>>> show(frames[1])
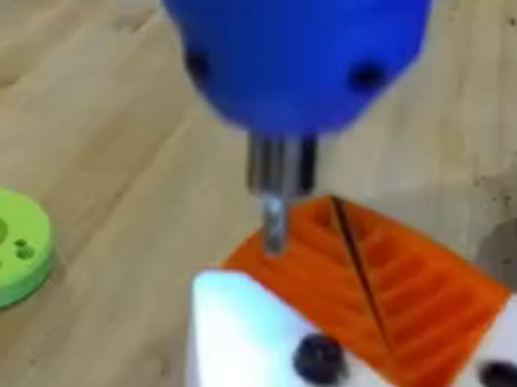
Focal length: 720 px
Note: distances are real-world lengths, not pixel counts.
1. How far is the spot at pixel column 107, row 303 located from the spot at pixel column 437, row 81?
391 millimetres
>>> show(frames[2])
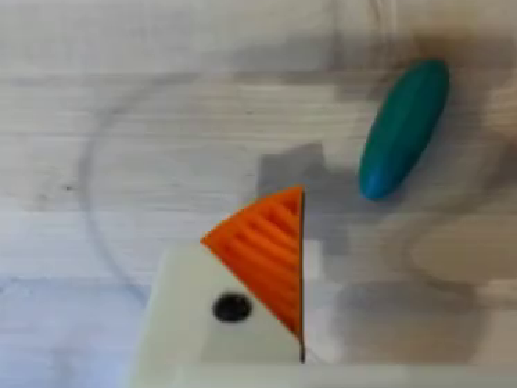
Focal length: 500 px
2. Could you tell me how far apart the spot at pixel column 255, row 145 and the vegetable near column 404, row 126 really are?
96 millimetres
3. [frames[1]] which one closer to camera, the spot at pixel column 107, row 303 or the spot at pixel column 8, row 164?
The spot at pixel column 107, row 303
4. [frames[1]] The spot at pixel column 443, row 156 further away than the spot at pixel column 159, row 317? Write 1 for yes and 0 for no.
1
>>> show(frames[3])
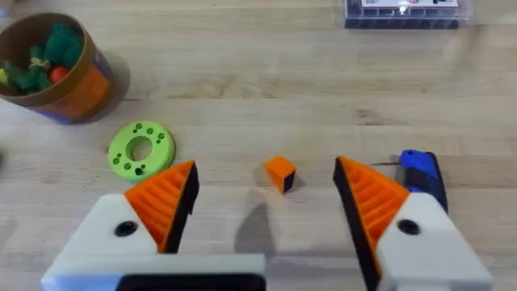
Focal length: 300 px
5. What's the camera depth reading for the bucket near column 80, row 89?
407 millimetres
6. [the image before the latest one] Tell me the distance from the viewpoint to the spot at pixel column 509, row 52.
295 millimetres
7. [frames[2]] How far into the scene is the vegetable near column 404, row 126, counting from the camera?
285 millimetres
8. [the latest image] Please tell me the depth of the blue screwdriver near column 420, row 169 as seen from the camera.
377 millimetres
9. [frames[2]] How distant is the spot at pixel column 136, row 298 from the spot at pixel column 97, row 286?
29 millimetres
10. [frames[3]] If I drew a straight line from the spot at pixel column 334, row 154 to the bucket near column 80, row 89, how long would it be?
365 millimetres
